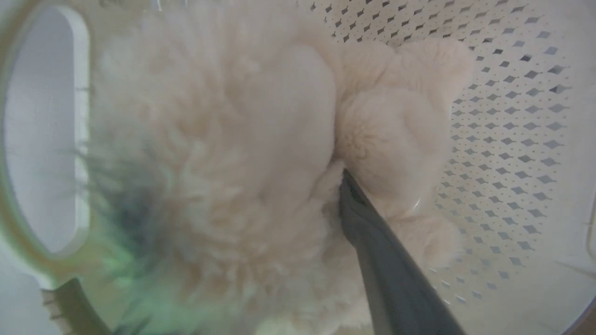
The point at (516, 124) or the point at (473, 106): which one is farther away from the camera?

The point at (473, 106)

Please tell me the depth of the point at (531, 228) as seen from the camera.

Approx. 15.5 cm

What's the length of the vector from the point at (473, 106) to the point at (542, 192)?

Approx. 9.2 cm

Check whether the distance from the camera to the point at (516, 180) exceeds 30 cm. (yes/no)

No

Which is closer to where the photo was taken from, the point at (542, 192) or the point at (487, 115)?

The point at (542, 192)

